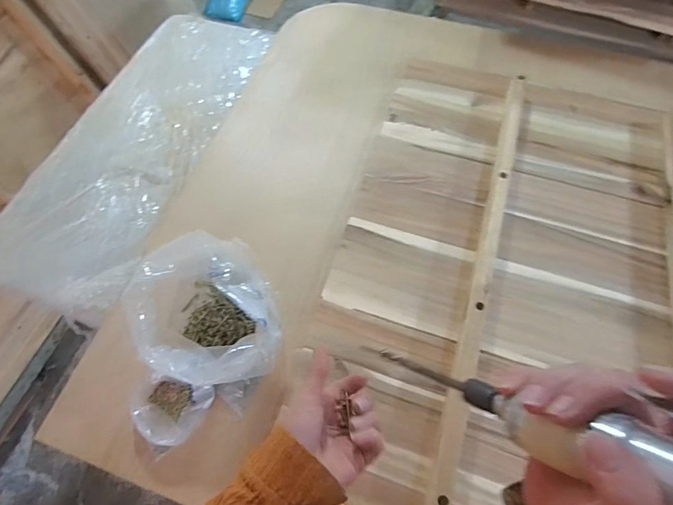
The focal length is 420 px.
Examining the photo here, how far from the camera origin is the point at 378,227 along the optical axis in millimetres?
693

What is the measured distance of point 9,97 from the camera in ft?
3.630

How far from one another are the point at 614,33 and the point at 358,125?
2.203 feet

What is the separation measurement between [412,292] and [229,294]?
270mm

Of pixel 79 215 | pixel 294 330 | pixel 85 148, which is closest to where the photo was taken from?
pixel 294 330

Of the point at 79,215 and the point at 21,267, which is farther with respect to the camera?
the point at 79,215

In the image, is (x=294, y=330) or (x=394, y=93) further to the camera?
(x=394, y=93)

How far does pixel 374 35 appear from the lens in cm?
90.4

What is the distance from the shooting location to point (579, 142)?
2.631 feet

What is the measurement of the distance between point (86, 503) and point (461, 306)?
46.18 inches

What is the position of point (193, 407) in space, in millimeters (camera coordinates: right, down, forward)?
(-190, 205, 540)

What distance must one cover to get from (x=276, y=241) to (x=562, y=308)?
444mm

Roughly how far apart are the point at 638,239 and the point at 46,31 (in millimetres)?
1545

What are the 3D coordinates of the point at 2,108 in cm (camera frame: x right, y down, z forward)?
(-93.2, -40.2, 109.3)

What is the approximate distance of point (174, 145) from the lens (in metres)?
0.850

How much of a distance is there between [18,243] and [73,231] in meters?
0.097

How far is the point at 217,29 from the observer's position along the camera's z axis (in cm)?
104.6

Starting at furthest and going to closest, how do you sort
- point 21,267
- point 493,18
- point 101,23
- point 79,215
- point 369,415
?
point 101,23 > point 493,18 > point 79,215 > point 21,267 > point 369,415

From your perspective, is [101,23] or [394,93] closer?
[394,93]

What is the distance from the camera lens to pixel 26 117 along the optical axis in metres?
1.148

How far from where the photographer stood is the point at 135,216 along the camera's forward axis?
0.763m

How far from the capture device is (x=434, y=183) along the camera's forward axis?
0.740 metres

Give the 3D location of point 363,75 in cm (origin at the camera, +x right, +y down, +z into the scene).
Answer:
(5.3, -35.7, 85.3)
